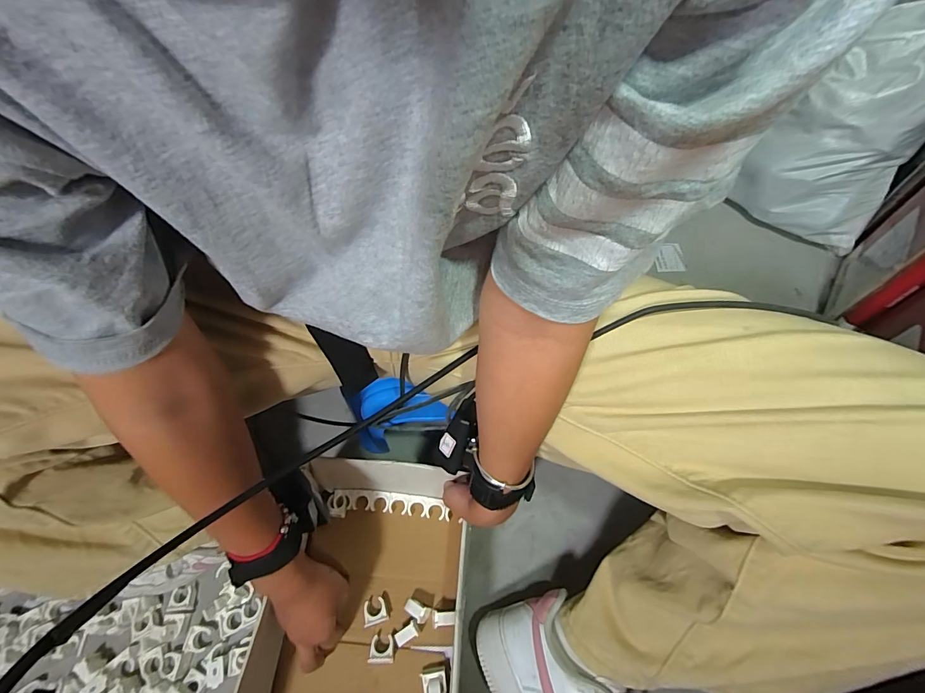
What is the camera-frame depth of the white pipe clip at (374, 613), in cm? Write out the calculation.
Edges: (373, 595), (373, 626)
Real size parallel to the image plane ≈ 3.8 cm
Apparent size = 626 - 595 = 31 px
Focal length ≈ 400 px
Depth = focal length * real size / apparent size = 400 * 3.8 / 31 = 49.0 cm
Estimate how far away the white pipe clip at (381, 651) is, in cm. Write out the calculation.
Edges: (377, 634), (377, 664)
Real size parallel to the image plane ≈ 3.6 cm
Apparent size = 664 - 634 = 30 px
Depth = focal length * real size / apparent size = 400 * 3.6 / 30 = 48.0 cm
